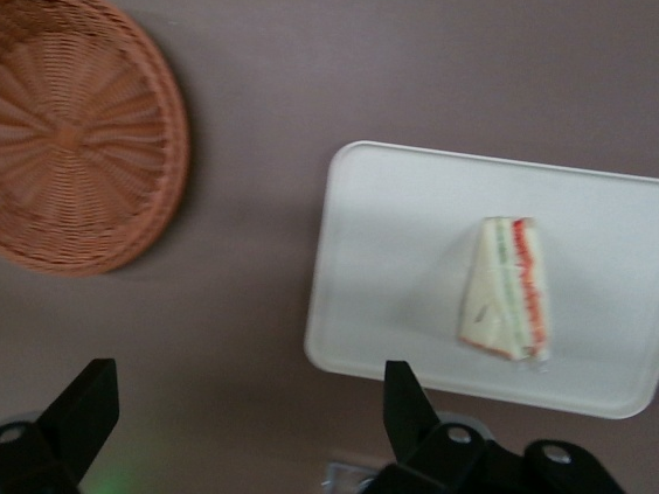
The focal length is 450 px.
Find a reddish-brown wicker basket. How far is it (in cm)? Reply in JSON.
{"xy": [53, 126], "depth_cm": 49.3}
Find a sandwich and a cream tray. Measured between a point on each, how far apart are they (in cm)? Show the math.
Sandwich: pixel (508, 290), depth ≈ 42.5 cm
Cream tray: pixel (390, 250), depth ≈ 49.0 cm
Gap in the image plane ≈ 10.3 cm
Depth gap = 49.0 - 42.5 = 6.5 cm
Straight-line distance = √(gap in the image plane² + depth gap²) = √(10.3² + 6.5²) = 12.2 cm
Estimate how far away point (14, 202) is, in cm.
51.8
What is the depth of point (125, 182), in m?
0.495
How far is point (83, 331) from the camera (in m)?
0.562
